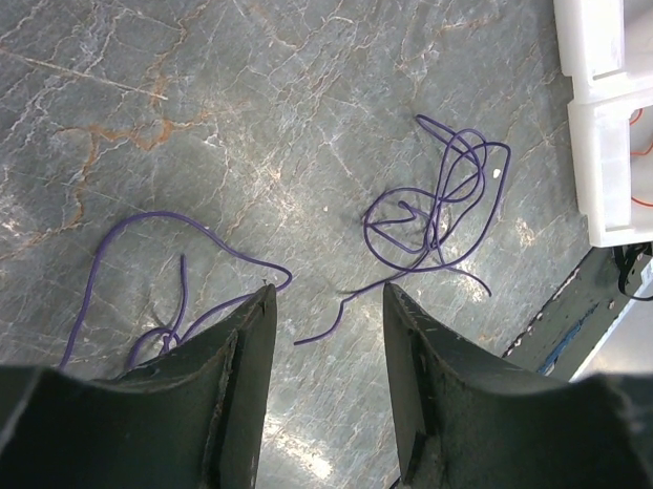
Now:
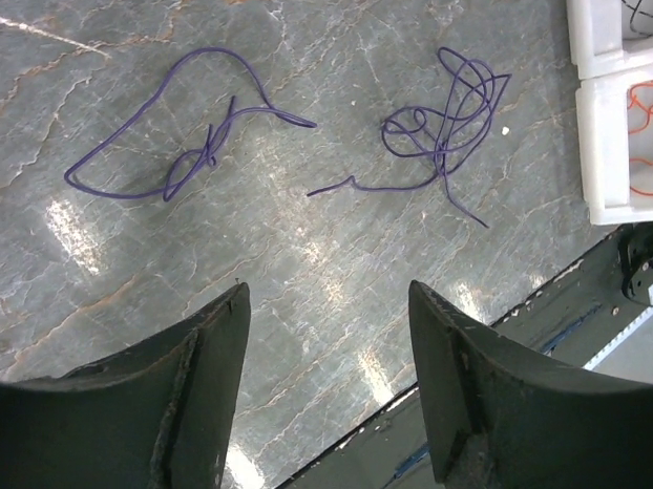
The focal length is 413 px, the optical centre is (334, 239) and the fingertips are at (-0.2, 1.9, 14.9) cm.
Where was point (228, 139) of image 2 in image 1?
[187, 304]
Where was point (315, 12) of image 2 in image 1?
[261, 119]
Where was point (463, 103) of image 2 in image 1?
[453, 169]
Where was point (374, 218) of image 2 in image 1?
[368, 318]
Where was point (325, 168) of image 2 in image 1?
[306, 290]
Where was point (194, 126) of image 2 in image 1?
[142, 307]
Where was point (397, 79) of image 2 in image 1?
[372, 162]
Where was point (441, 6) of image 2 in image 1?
[413, 58]
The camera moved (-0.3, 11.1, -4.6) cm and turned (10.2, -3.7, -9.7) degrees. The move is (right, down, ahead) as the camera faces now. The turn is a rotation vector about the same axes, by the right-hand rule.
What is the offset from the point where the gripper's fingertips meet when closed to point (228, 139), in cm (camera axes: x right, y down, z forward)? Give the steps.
Match in image 1: (187, 304)
Lens distortion: small
With the camera's turn undone = (187, 304) rotated by (-10.2, 3.7, 9.7) degrees = (196, 355)
Disparity in y = 355 − 139 = 216 px
Pixels from centre = 355 − 239 = 116 px
Depth = (focal length × move down − pixels from centre × move ahead) ÷ disparity = (413 × 11.1 − 116 × (-4.6)) ÷ 216 = (4584.3 − (-533.6)) ÷ 216 = 5117.9 ÷ 216 = 23.7 cm
Right of the camera = (x − centre x) × depth ÷ focal length = (228 − 334) × 23.7 ÷ 413 = -6.1 cm
Down from the camera = (y − centre y) × depth ÷ focal length = (139 − 239) × 23.7 ÷ 413 = -5.7 cm
Offset = (right, down, depth) − fingertips = (-6.1, -5.7, 23.7) − (-0.2, 1.9, 14.9) = (-5.9, -7.6, 8.8) cm
Would closing now pinch that exact spot? no
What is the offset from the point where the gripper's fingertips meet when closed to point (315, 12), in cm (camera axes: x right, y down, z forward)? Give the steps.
Match in image 1: (261, 119)
Lens distortion: small
With the camera's turn undone = (261, 119) rotated by (-10.2, 3.7, 9.7) degrees = (305, 188)
Disparity in y = 188 − 12 = 176 px
Pixels from centre = 188 − 239 = -51 px
Depth = (focal length × move down − pixels from centre × move ahead) ÷ disparity = (413 × 11.1 − (-51) × (-4.6)) ÷ 176 = (4584.3 − 234.6) ÷ 176 = 4349.7 ÷ 176 = 24.7 cm
Right of the camera = (x − centre x) × depth ÷ focal length = (315 − 334) × 24.7 ÷ 413 = -1.1 cm
Down from the camera = (y − centre y) × depth ÷ focal length = (12 − 239) × 24.7 ÷ 413 = -13.6 cm
Offset = (right, down, depth) − fingertips = (-1.1, -13.6, 24.7) − (-0.2, 1.9, 14.9) = (-0.9, -15.5, 9.8) cm
Would closing now pinch that exact spot? no
